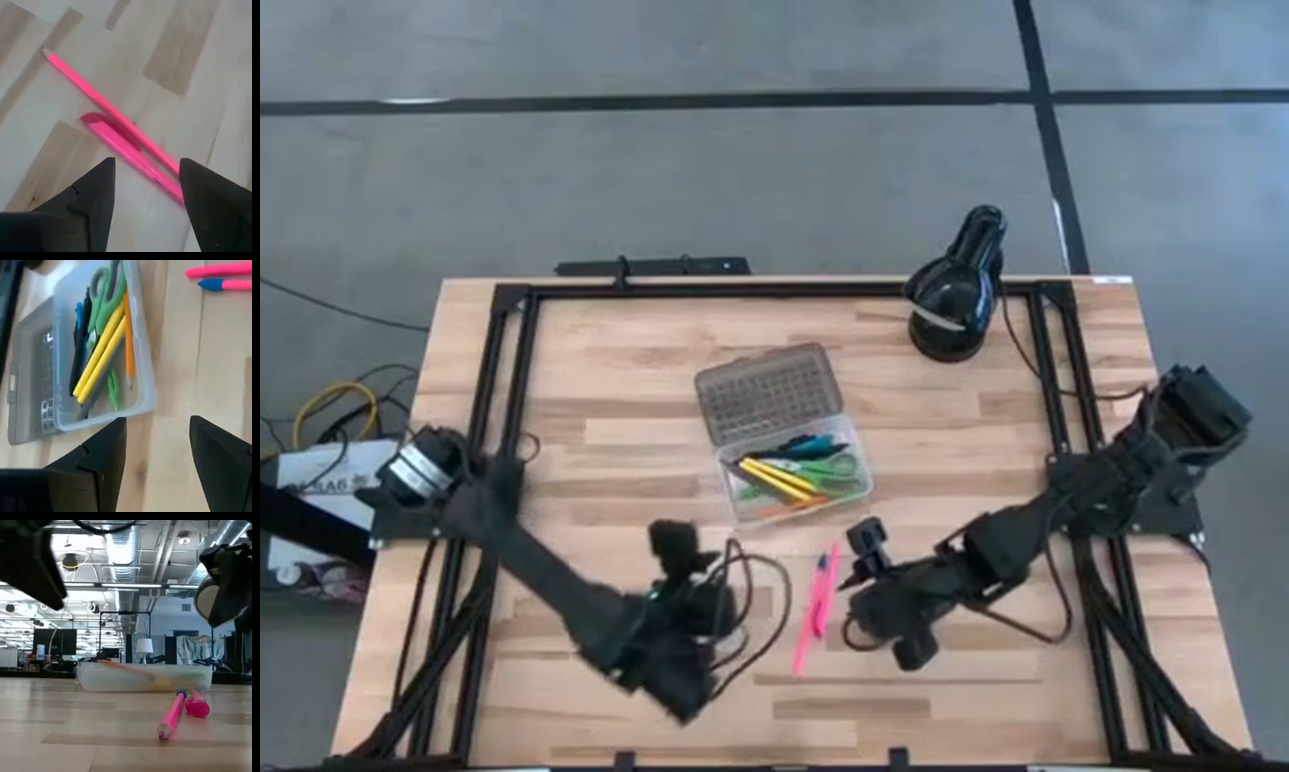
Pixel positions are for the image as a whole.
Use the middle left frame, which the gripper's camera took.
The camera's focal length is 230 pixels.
Relative to the gripper, is the green-handled scissors at (105, 288) on the left?
=> Yes
In the picture from the camera on the wrist, what's the up/down difference between the green-handled scissors at (105, 288) and the gripper's direction line (mm)?
=> 76 mm up
fingertips to the green-handled scissors at (105, 288), forward component along the approach axis only (mm)?
=> 203 mm
